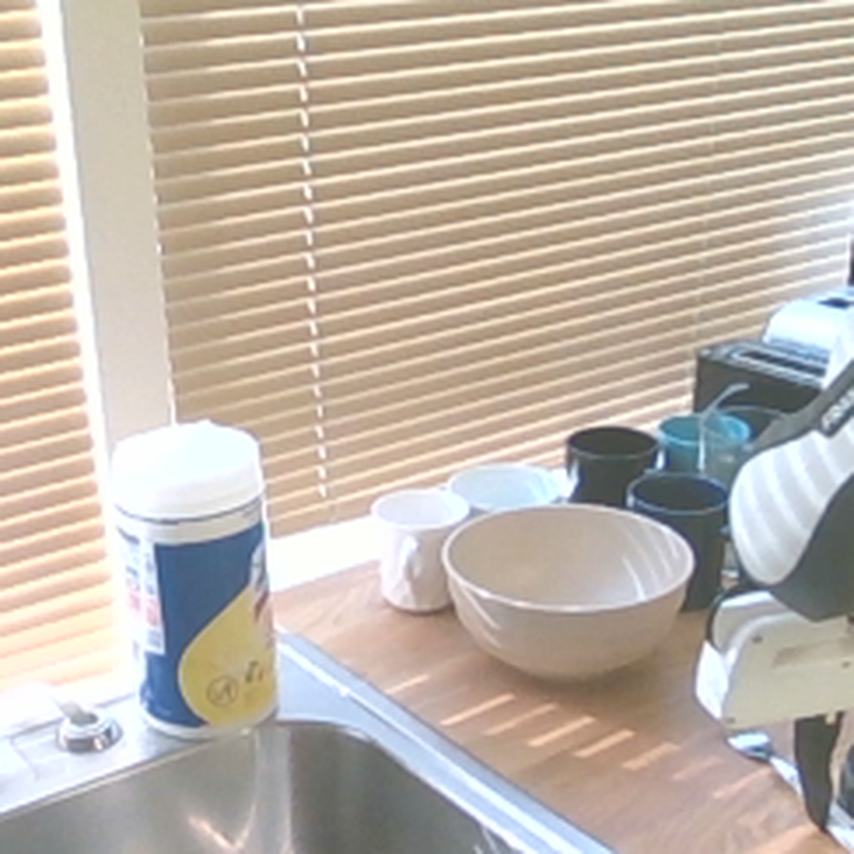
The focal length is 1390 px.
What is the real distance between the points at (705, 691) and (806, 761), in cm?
9.7
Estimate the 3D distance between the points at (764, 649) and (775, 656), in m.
0.012
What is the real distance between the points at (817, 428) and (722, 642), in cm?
20.5
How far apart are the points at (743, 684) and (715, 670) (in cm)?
1.7
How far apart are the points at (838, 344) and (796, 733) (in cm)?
25.7
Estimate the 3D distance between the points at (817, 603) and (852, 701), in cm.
20.6
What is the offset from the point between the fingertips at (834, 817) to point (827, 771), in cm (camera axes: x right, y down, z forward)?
-1.8, -3.5, -3.4
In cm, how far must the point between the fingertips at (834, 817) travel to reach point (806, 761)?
6.1
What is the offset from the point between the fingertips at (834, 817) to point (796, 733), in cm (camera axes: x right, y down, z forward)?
-3.6, -5.9, -3.0
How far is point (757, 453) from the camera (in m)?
0.678
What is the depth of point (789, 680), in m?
0.814
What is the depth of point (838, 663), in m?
0.816
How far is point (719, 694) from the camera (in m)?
0.810
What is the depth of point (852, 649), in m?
0.816
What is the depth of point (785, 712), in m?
0.824
